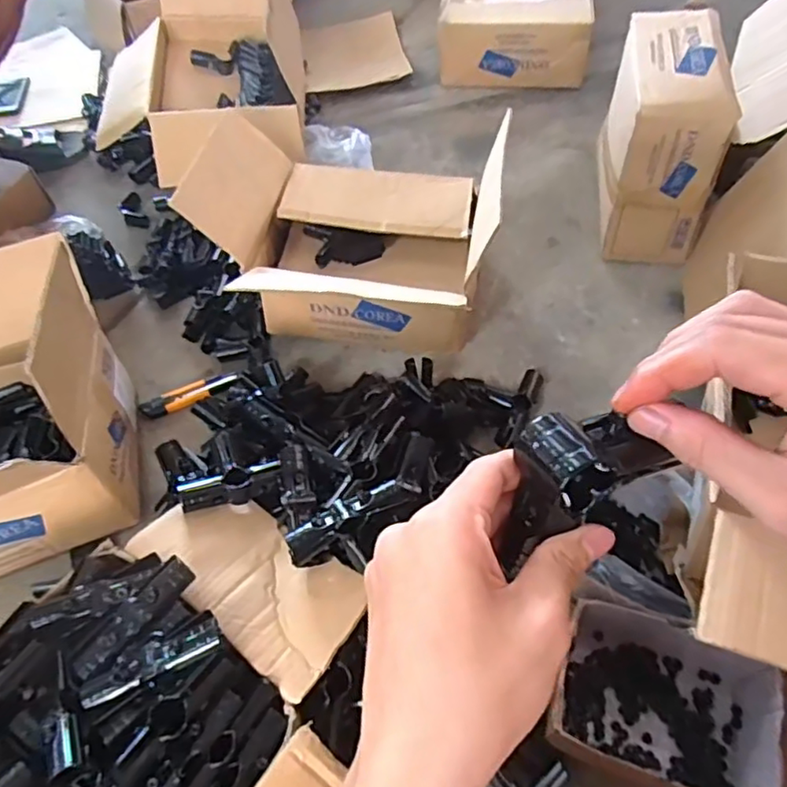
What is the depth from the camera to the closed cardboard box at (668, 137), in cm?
106.1
